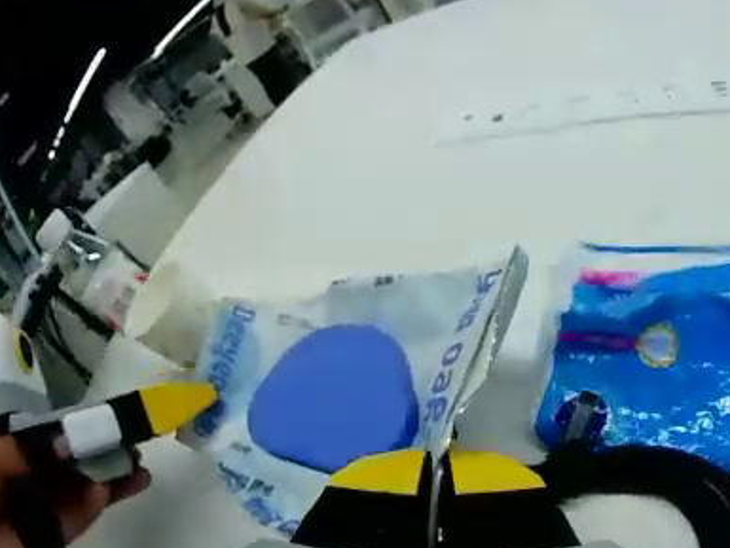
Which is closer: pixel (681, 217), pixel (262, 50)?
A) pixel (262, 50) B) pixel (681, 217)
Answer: B) pixel (681, 217)
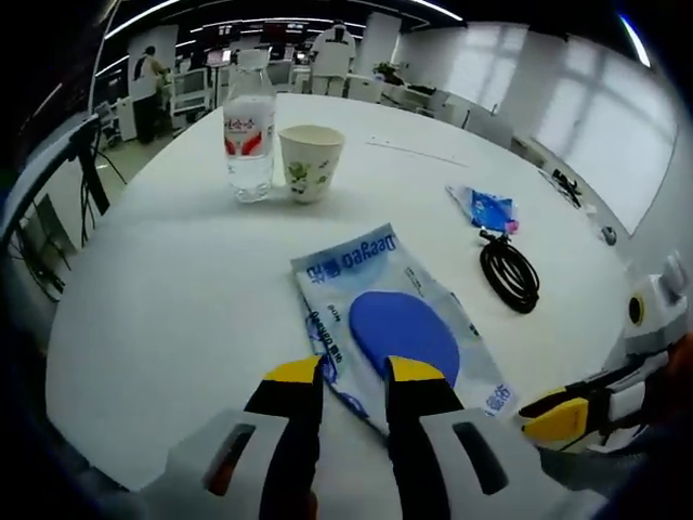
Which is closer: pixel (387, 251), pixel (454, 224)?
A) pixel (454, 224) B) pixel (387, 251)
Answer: B) pixel (387, 251)
